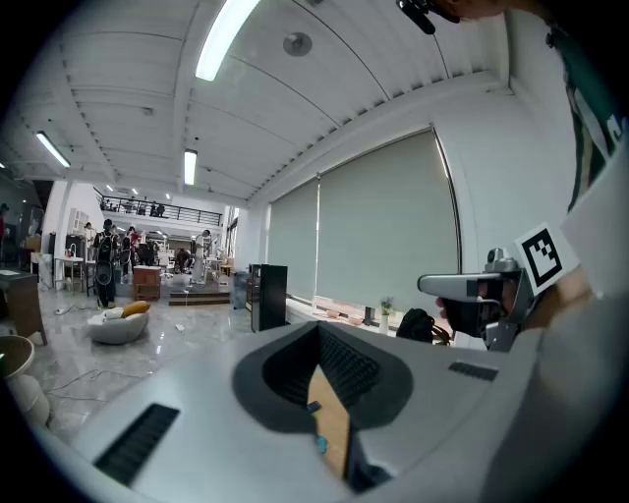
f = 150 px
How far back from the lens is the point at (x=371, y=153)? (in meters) 1.613 meters
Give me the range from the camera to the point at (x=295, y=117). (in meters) 1.449 meters
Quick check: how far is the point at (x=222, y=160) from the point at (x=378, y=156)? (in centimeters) 249.4 centimeters
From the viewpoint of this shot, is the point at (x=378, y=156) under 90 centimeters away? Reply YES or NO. NO
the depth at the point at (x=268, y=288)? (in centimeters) 183.2 centimeters
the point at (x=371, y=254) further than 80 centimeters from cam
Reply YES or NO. YES
